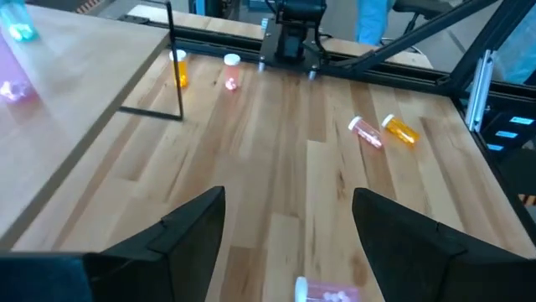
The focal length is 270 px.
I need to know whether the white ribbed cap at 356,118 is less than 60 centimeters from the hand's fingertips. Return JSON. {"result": true}
